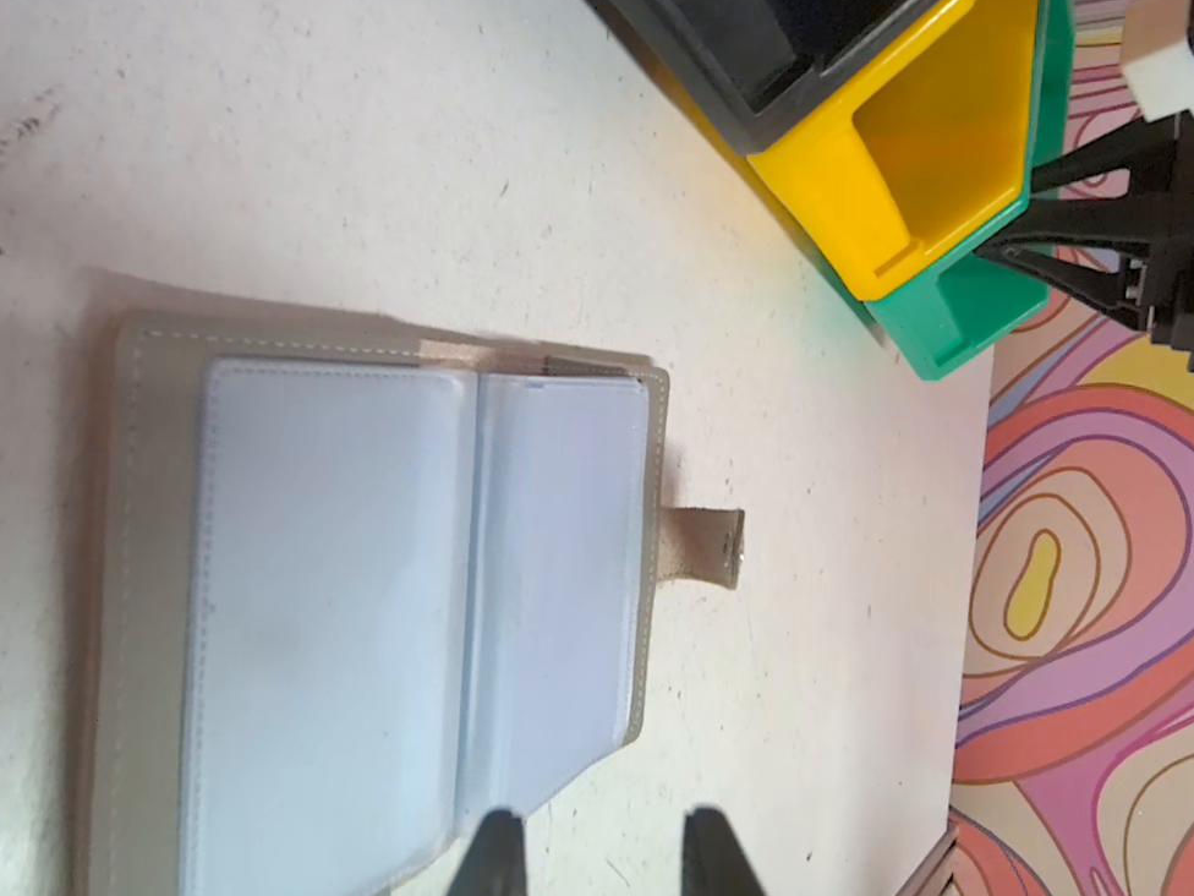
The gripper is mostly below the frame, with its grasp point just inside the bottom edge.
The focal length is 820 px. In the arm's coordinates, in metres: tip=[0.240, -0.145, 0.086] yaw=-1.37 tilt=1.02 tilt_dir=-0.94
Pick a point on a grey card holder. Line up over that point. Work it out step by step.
Grey card holder: pixel (338, 640)
Going straight down, the gripper lands at: (229, 705)
Error right in the picture ~ 0.020 m
Error up in the picture ~ 0.004 m
Picture right, in the arm's axes = (cos(yaw), sin(yaw)) = (cos(-1.37), sin(-1.37)) = (0.199, -0.980)
Picture up, in the arm's axes = (-sin(yaw), cos(yaw)) = (0.980, 0.199)
Move = error right * picture right + error up * picture up = 0.020 * (0.199, -0.980) + 0.004 * (0.980, 0.199) = (0.008, -0.019) m
Target = tip + move = (0.240, -0.145) + (0.008, -0.019) = (0.248, -0.164) m
Length of the move = sqrt(0.008**2 + (-0.019)**2) = 0.021 m
Already lined up (within 0.02 m)? 0.021 >= 0.02, so no
